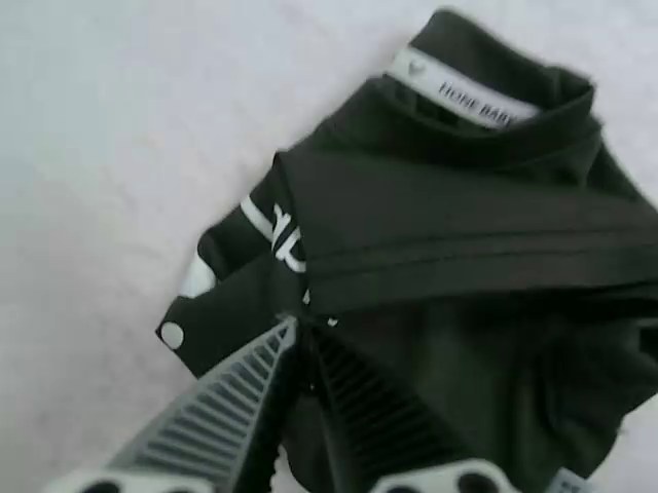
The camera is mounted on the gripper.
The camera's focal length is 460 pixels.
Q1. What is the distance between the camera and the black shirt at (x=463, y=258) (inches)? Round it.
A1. 6 inches

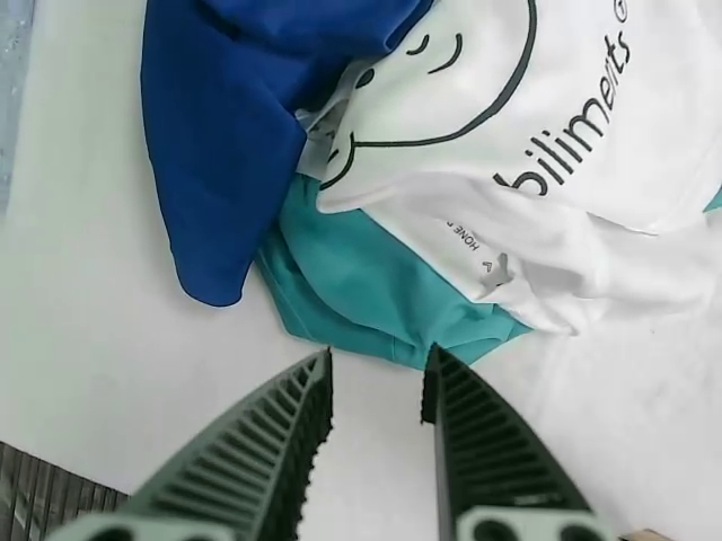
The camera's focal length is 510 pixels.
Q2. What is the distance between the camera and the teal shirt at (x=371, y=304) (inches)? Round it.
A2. 10 inches

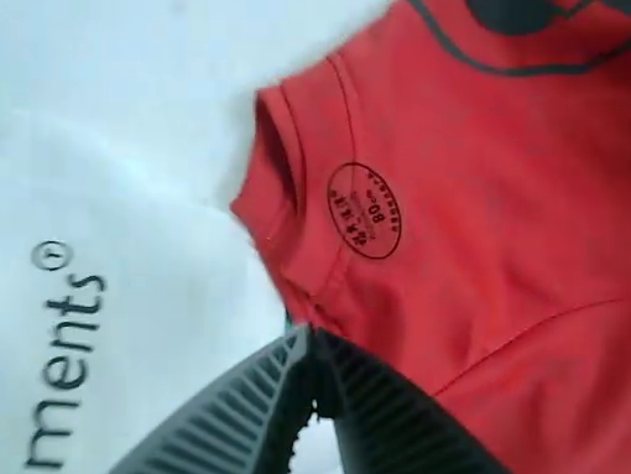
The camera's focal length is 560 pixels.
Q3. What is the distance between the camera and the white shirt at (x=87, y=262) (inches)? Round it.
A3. 8 inches

